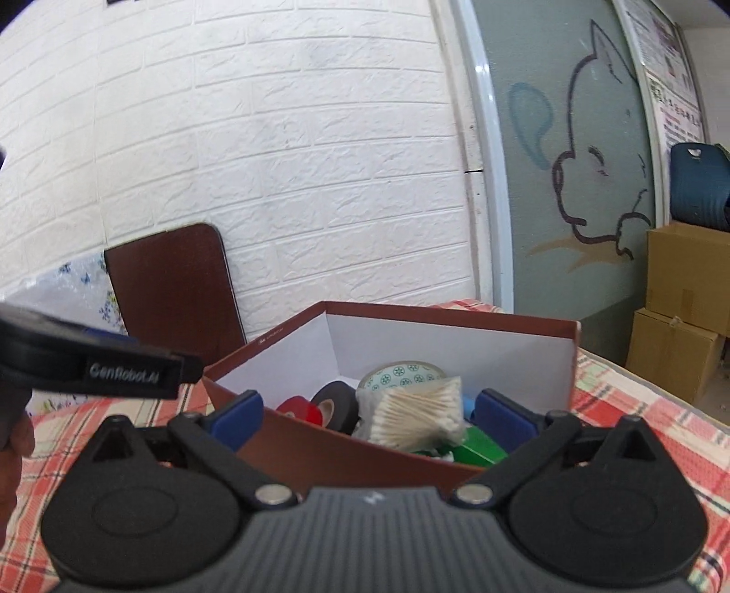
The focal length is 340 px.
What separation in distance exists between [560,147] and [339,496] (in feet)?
2.897

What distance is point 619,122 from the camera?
73.3 centimetres

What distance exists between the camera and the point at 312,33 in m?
0.445

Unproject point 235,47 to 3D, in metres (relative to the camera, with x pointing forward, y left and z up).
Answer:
(0.408, 0.236, 0.456)

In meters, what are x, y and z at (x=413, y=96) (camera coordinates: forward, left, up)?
(0.544, -0.074, 0.412)

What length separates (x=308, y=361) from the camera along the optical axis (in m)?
0.376

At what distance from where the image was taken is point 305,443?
192 millimetres

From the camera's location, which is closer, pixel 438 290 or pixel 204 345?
pixel 204 345

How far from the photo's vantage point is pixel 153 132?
40.7cm

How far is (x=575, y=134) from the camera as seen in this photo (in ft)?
2.213

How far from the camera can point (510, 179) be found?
2.089ft

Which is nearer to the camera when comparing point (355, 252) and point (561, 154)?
point (355, 252)

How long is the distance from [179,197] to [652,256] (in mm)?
1225

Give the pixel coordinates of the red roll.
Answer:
[304,411]

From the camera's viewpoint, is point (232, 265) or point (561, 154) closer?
point (232, 265)

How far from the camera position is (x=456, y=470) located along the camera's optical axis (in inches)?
5.39

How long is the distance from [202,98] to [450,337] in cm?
52.5

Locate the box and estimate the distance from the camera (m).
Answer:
[447, 316], 0.314 m

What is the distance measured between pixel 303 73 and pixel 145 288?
1.458 feet
